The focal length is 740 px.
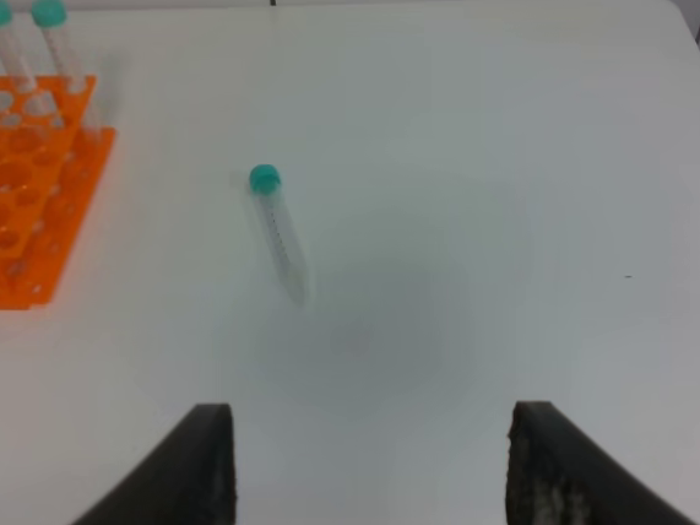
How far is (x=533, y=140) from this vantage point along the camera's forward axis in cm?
44.3

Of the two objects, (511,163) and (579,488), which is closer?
(579,488)

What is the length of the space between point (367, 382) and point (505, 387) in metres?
0.06

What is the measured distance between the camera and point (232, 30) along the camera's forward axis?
1.757ft

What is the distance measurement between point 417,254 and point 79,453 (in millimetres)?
183

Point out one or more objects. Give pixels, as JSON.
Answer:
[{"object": "rack", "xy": [9, 194]}]

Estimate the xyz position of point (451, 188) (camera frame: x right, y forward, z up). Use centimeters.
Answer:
(5.7, 41.6, 4.1)

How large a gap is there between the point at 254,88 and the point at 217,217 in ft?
0.39

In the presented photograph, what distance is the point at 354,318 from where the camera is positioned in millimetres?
356

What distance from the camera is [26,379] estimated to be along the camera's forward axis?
0.34 metres

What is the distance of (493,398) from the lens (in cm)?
32.6

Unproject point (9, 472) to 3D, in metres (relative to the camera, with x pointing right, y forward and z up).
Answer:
(-0.141, 0.312, -0.087)

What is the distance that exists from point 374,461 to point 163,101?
0.28 metres

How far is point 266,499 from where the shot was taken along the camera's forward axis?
296 millimetres

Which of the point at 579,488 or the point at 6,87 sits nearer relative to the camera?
the point at 579,488

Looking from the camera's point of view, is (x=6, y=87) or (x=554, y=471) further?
(x=6, y=87)

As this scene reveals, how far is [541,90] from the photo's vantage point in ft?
1.56

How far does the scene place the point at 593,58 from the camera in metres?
0.50
